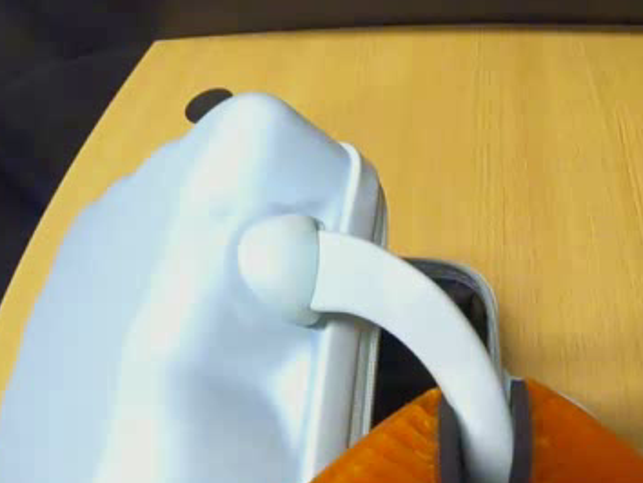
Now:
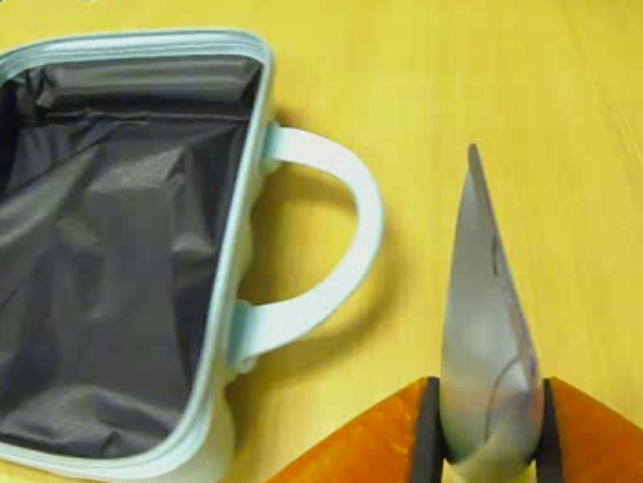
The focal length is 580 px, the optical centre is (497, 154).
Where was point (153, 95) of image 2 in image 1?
hidden
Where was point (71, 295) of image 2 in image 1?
out of view
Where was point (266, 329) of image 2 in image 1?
out of view
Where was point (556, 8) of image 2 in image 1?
out of view
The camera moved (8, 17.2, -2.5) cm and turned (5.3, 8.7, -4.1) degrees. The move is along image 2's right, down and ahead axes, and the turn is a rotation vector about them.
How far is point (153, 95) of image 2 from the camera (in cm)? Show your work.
In image 1: hidden, so can't triangulate
Depth by eye ≈ 34.3 cm
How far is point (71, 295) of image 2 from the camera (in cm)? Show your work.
In image 1: out of view, so can't triangulate
Depth by eye ≈ 24.3 cm
